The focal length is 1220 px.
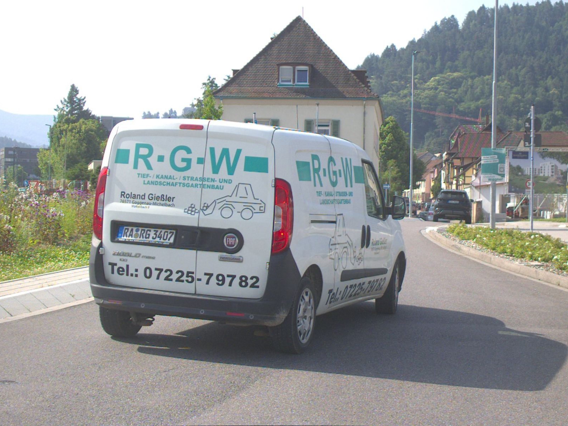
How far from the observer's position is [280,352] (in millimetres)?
9322

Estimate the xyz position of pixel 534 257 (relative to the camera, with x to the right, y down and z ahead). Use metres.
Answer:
(4.40, 0.77, 21.40)

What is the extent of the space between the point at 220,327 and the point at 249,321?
21cm

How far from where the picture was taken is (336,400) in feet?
26.7

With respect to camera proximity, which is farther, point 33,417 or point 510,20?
point 510,20

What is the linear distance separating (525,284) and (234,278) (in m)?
8.87

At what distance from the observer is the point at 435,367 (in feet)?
31.6

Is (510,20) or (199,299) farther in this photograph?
(510,20)

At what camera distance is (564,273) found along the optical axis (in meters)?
18.4

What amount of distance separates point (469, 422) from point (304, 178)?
2.61m

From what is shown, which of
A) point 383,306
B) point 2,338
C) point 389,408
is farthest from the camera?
point 383,306

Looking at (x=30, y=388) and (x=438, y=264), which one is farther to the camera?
(x=438, y=264)

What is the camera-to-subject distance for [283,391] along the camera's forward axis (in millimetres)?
8375

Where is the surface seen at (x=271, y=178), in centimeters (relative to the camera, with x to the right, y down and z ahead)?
(-10, -26, 902)

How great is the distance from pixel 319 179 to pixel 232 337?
1.56 meters

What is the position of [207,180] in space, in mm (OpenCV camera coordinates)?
(-572, -243, 9109)

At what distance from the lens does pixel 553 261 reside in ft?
66.4

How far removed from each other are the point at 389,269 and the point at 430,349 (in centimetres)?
133

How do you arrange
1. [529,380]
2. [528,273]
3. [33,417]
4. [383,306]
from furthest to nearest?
[528,273], [383,306], [529,380], [33,417]

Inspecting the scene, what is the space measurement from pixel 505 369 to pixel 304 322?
163 cm

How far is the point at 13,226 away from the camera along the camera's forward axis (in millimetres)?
19039

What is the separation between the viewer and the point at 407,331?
11.5 metres

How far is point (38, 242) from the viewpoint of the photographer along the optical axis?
18.7m
